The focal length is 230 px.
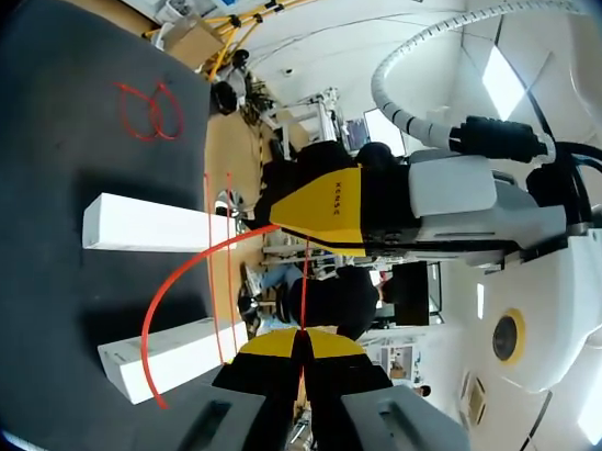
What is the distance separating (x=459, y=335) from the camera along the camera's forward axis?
11.635 ft

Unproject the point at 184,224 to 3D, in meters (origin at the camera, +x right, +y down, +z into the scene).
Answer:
(-0.184, -0.002, 0.334)

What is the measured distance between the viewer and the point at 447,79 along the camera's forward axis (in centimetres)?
237.1

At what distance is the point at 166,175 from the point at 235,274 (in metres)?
1.43

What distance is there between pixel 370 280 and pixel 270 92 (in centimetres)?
261.4

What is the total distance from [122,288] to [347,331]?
1.48 metres

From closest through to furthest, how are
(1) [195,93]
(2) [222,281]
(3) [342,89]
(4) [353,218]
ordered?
(4) [353,218], (1) [195,93], (2) [222,281], (3) [342,89]

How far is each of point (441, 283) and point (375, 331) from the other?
85.13 inches

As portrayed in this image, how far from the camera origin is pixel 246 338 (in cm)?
42.5

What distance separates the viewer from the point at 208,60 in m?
1.43

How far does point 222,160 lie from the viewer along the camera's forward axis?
177.6 centimetres

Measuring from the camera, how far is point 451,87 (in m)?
2.53

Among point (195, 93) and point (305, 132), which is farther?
point (305, 132)

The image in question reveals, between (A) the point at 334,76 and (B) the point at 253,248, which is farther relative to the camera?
(A) the point at 334,76

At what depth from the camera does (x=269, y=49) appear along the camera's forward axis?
1.96m

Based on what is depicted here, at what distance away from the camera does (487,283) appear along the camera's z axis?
2526 millimetres

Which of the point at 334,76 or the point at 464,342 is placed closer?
the point at 334,76

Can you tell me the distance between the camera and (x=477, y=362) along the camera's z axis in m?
2.50

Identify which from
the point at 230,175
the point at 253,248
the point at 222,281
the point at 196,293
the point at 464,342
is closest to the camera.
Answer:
the point at 196,293

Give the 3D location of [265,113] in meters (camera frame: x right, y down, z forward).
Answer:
(-0.394, -1.254, 2.361)

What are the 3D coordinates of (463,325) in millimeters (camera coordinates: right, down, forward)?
(3271, 1995, 3492)

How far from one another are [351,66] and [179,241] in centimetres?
294.7

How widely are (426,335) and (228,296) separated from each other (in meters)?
4.22
